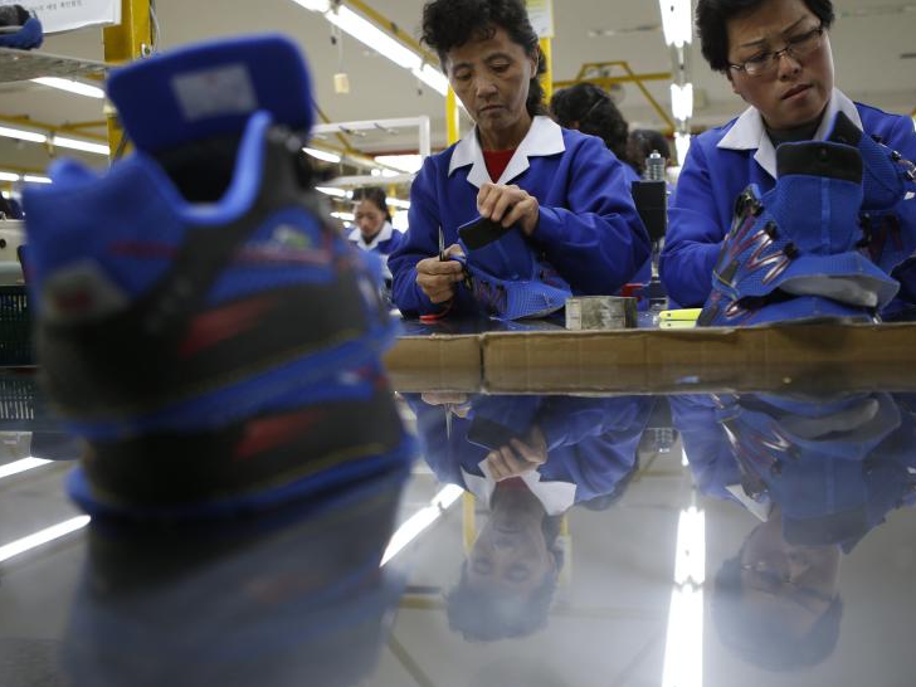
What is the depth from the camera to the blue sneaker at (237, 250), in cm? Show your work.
Edges: (144, 56), (256, 510)
True span across the view ≈ 22.7 cm
Span in pixels = sqrt((256 - 144)^2 + (510 - 56)^2) = 468 px
Focal length ≈ 820 px
Depth = focal length * true span / span in pixels = 820 * 22.7 / 468 = 39.8 cm
